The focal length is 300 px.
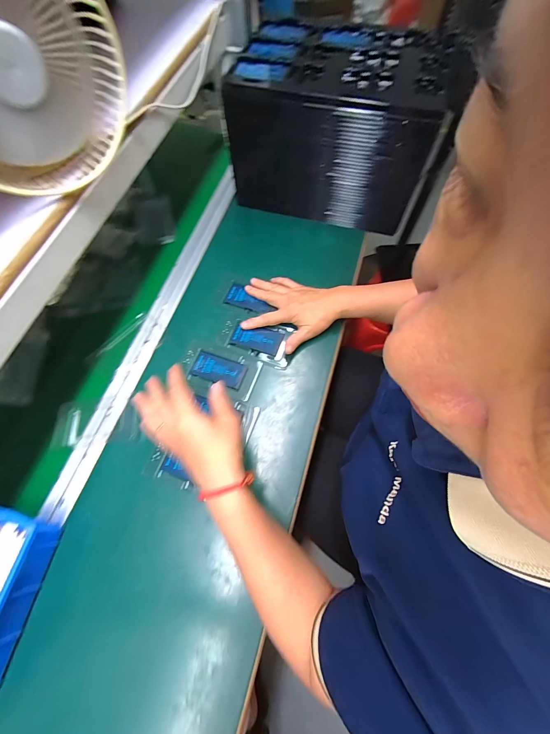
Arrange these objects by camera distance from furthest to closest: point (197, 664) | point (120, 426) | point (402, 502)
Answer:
point (120, 426), point (197, 664), point (402, 502)

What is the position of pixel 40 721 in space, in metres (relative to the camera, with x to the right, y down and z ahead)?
(-0.282, 0.426, 0.365)

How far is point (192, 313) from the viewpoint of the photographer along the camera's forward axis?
54.6cm

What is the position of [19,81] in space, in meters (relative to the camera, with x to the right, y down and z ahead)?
(-0.227, -0.254, 0.271)

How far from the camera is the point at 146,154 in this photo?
0.437 meters

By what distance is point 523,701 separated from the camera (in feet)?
0.425

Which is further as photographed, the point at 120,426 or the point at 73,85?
the point at 120,426

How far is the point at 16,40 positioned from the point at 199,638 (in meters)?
0.622

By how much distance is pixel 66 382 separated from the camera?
55.2 cm

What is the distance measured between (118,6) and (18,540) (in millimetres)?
888

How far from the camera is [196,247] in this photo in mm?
613

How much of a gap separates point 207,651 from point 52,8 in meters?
0.683

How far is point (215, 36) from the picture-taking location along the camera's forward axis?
1.744ft

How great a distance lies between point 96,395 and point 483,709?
53.0 cm

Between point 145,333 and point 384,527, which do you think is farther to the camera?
point 145,333

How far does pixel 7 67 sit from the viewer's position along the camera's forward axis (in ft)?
0.853

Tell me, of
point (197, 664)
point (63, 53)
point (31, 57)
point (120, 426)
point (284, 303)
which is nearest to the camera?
point (31, 57)

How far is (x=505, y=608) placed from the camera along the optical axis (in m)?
0.148

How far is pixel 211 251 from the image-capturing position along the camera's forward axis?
0.592 meters

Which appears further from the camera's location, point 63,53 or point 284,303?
point 284,303

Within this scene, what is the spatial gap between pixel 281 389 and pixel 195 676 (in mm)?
364

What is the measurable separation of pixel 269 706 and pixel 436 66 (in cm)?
155.8

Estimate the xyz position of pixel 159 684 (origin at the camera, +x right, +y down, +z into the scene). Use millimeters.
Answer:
(-136, 374, 358)
